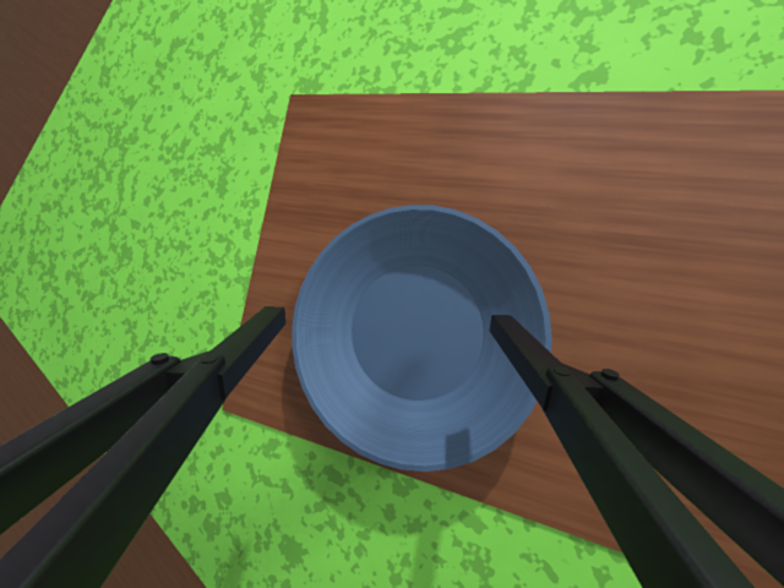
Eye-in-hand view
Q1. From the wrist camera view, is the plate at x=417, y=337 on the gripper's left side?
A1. No

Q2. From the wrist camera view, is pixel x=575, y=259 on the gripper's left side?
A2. No

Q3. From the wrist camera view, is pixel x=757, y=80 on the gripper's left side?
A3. No

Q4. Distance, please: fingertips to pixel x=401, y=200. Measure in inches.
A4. I'd put it at 4.2 in.

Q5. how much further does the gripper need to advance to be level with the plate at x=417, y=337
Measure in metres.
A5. Roughly 0.046 m ahead of the tips.

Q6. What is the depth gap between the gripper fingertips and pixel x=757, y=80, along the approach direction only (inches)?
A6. Around 2.5 in forward.

